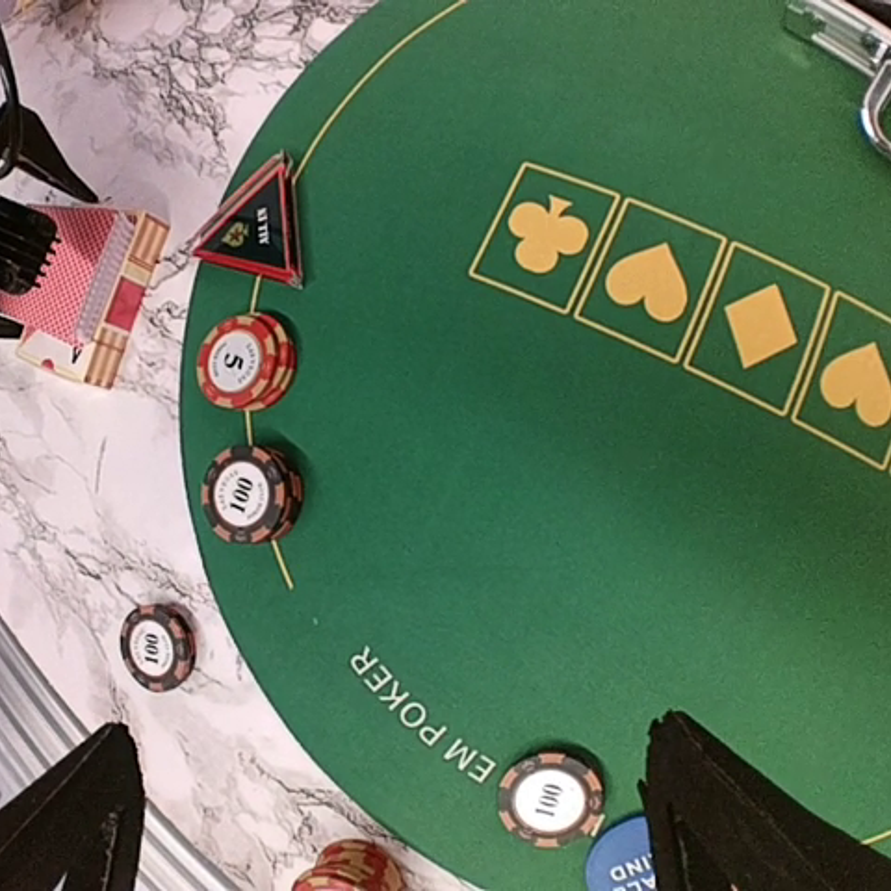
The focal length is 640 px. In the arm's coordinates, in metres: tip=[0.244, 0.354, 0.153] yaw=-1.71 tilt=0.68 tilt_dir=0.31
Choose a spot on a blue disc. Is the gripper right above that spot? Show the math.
Blue disc: pixel (620, 854)
Spot straight below the gripper: (521, 634)
Error right in the picture: about 0.041 m
Error up in the picture: about -0.088 m
Picture right, in the arm's axes = (cos(yaw), sin(yaw)) = (cos(-1.71), sin(-1.71)) = (-0.139, -0.990)
Picture up, in the arm's axes = (-sin(yaw), cos(yaw)) = (0.990, -0.139)
Move = error right * picture right + error up * picture up = 0.041 * (-0.139, -0.990) + (-0.088) * (0.990, -0.139) = (-0.093, -0.028) m
Target = tip + move = (0.244, 0.354) + (-0.093, -0.028) = (0.151, 0.326) m
Length of the move = sqrt((-0.093)^2 + (-0.028)^2) = 0.097 m
Lined up (within 0.02 m)? 0.097 >= 0.02, so no
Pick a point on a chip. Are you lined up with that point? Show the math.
Chip: pixel (550, 797)
Spot straight below the gripper: (521, 634)
Error right in the picture: about 0.013 m
Error up in the picture: about -0.062 m
Picture right, in the arm's axes = (cos(yaw), sin(yaw)) = (cos(-1.71), sin(-1.71)) = (-0.139, -0.990)
Picture up, in the arm's axes = (-sin(yaw), cos(yaw)) = (0.990, -0.139)
Move = error right * picture right + error up * picture up = 0.013 * (-0.139, -0.990) + (-0.062) * (0.990, -0.139) = (-0.063, -0.004) m
Target = tip + move = (0.244, 0.354) + (-0.063, -0.004) = (0.181, 0.350) m
Length of the move = sqrt((-0.063)^2 + (-0.004)^2) = 0.063 m
Lined up (within 0.02 m)? 0.063 >= 0.02, so no
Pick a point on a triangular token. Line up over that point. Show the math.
Triangular token: pixel (249, 236)
Spot straight below the gripper: (521, 634)
Error right in the picture: about -0.114 m
Error up in the picture: about 0.172 m
Picture right, in the arm's axes = (cos(yaw), sin(yaw)) = (cos(-1.71), sin(-1.71)) = (-0.139, -0.990)
Picture up, in the arm's axes = (-sin(yaw), cos(yaw)) = (0.990, -0.139)
Move = error right * picture right + error up * picture up = -0.114 * (-0.139, -0.990) + 0.172 * (0.990, -0.139) = (0.186, 0.089) m
Target = tip + move = (0.244, 0.354) + (0.186, 0.089) = (0.430, 0.443) m
Length of the move = sqrt(0.186^2 + 0.089^2) = 0.206 m
Lined up before moving (within 0.02 m)? 0.206 >= 0.02, so no
